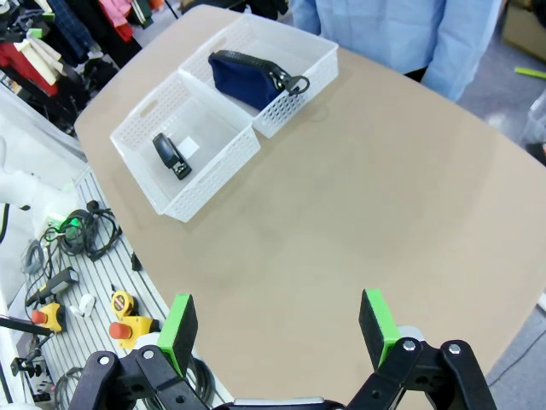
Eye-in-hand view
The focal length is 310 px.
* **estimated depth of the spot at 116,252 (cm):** 75.7
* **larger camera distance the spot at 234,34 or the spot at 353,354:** spot at 234,34
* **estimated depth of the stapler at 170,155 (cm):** 57.2
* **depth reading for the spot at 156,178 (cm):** 60.7
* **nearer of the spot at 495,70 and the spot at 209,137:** spot at 209,137
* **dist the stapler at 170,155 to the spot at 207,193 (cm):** 12.4
